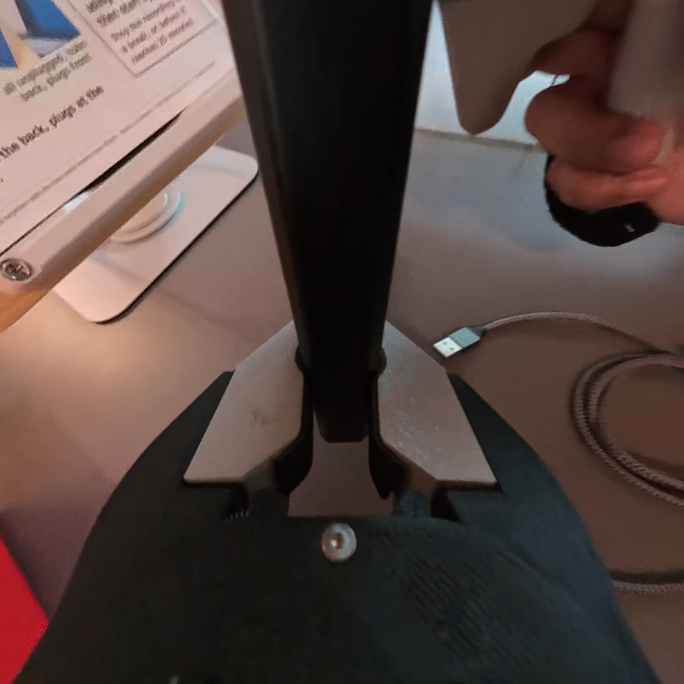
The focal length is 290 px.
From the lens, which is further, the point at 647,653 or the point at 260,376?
the point at 647,653

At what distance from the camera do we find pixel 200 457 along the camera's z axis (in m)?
0.07

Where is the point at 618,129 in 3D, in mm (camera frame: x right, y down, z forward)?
(108, -83, 112)

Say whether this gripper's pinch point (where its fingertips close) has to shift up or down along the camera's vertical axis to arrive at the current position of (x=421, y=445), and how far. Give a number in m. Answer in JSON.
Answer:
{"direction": "down", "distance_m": 0.040}

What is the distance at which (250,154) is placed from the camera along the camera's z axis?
31.6 cm

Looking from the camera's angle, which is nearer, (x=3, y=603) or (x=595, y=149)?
(x=595, y=149)

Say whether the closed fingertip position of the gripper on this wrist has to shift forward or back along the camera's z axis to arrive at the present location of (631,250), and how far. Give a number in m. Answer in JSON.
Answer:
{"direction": "forward", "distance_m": 0.034}

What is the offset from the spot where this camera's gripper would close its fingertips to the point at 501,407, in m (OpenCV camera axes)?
(0.091, 0.052, 0.011)

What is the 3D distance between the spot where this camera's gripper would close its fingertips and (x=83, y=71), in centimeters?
20.1

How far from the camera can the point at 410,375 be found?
3.66 inches

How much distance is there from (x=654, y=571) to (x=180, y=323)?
312mm

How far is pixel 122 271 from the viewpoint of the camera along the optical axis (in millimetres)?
270

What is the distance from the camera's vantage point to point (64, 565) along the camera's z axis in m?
0.17

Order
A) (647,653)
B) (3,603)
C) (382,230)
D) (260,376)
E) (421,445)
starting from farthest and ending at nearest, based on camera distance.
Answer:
(3,603) > (647,653) > (260,376) > (421,445) > (382,230)

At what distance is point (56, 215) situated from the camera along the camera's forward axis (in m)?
0.15

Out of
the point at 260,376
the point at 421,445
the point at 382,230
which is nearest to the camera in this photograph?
the point at 382,230

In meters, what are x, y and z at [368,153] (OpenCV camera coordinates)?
(0.004, -0.027, 0.041)

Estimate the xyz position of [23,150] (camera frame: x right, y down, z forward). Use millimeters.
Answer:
(-170, -102, 154)

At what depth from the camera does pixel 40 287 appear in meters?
0.17

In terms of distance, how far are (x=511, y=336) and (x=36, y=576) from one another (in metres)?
0.32

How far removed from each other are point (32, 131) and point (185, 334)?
0.14 meters

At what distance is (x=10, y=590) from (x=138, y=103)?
0.29m

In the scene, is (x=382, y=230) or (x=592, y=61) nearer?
(x=382, y=230)

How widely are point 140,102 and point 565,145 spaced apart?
0.776 ft

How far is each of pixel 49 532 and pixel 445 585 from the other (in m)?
0.26

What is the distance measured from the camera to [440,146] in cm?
26.3

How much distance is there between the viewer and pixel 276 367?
0.314 ft
